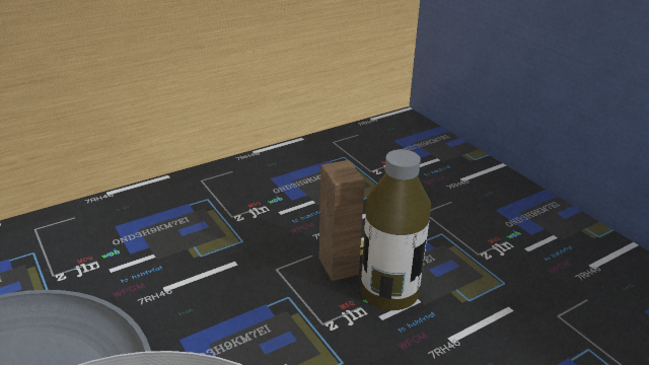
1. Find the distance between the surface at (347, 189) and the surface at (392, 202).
about 2.1 inches
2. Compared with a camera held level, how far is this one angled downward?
about 33°
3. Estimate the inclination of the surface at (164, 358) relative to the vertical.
about 0°
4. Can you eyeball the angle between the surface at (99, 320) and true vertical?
about 62°
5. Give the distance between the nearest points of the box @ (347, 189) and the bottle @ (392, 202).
about 0.3 inches
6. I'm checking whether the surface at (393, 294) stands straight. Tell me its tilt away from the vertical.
about 0°
